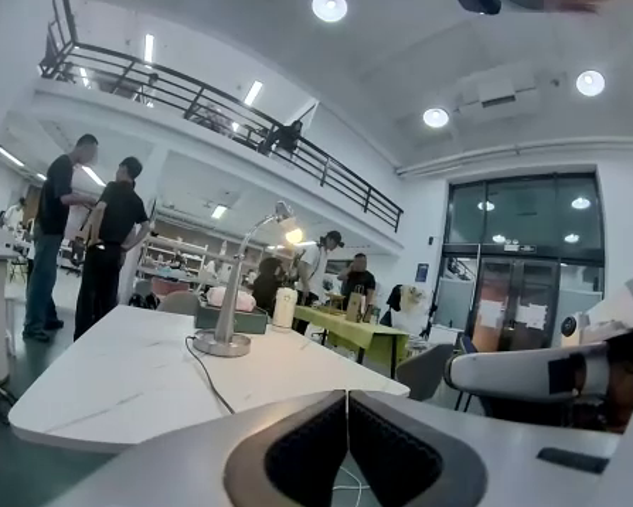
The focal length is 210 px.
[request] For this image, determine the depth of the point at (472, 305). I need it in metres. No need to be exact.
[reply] 3.61 metres
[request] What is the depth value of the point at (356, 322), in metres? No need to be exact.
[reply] 1.84 metres
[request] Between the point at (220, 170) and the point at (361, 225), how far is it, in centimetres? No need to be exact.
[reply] 282 centimetres
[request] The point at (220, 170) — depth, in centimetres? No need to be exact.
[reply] 305 centimetres
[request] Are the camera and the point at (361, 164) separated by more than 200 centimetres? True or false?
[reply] True
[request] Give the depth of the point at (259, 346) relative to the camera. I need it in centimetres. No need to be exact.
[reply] 60 centimetres
